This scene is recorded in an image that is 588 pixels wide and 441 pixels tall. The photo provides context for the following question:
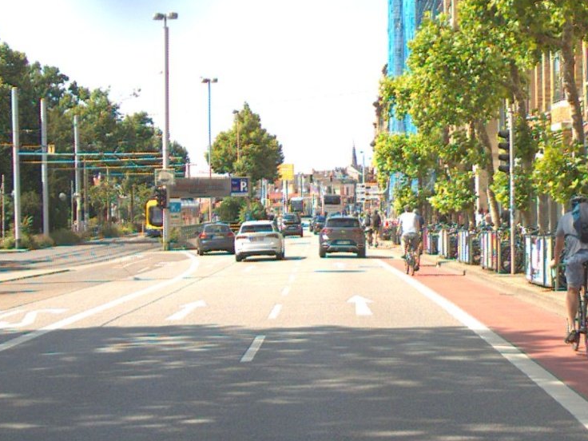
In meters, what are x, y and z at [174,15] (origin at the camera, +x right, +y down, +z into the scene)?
(-6.75, -11.05, 73.39)

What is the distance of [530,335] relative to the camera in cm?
1586

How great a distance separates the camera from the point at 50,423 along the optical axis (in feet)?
32.0

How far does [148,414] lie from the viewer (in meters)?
9.98

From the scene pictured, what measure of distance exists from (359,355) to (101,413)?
415cm

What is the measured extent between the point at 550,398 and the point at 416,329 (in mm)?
6218

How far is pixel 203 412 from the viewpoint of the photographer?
9982 millimetres

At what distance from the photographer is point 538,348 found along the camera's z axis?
1433 cm

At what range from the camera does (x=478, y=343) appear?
48.6ft

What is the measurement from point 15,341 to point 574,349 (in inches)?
284

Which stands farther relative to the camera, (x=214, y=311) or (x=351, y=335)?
(x=214, y=311)

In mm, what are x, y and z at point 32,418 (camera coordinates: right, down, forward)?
(-1972, 1426, 9884)

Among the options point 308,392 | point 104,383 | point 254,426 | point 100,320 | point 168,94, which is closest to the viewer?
point 254,426

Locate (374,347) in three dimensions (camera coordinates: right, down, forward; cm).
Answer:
(90, 137, 1449)

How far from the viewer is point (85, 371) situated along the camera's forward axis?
13.0 m

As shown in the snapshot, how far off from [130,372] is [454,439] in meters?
4.89

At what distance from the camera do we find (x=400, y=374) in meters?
12.2

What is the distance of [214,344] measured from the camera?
15.3 metres

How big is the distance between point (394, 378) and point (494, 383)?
94cm

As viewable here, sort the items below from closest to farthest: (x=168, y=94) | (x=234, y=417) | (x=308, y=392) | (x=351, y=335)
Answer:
(x=234, y=417), (x=308, y=392), (x=351, y=335), (x=168, y=94)

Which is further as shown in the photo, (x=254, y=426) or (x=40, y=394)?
(x=40, y=394)

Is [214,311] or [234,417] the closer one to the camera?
[234,417]

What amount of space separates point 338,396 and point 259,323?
25.5 feet
